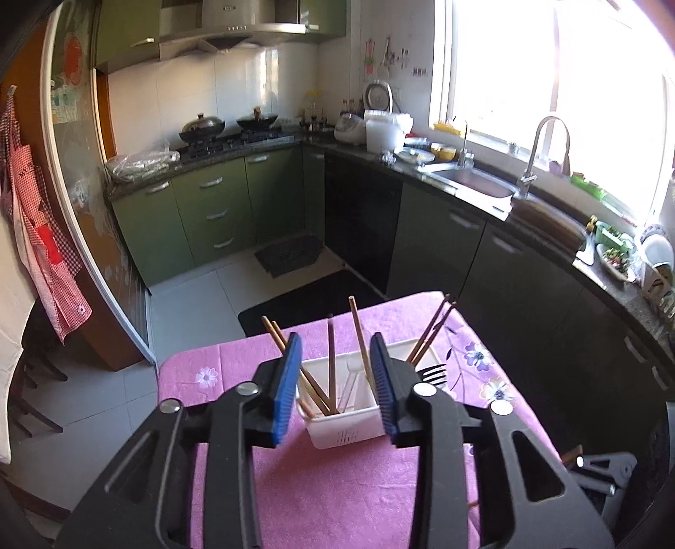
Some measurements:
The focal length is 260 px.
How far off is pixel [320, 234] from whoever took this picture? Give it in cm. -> About 184 centimeters
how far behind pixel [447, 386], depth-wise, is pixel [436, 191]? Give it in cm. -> About 51 centimeters
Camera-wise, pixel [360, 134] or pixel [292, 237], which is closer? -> Pixel [360, 134]
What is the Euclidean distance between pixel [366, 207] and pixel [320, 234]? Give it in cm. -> About 62 centimeters
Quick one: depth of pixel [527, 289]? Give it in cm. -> About 69 centimeters
